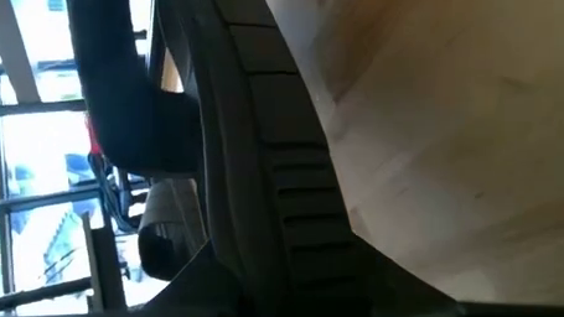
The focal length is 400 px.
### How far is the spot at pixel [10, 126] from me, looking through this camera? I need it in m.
The camera is 3.324 m from the spot at pixel [10, 126].

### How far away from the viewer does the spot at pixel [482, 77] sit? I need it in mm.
Estimated at 131 mm.

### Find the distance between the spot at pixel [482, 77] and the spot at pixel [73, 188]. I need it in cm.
I get 372.3 cm.

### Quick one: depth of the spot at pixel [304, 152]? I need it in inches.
It's about 3.3 in away.

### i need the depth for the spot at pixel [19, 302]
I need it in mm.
The spot at pixel [19, 302] sits about 1168 mm away.

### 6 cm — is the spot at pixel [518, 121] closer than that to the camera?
no

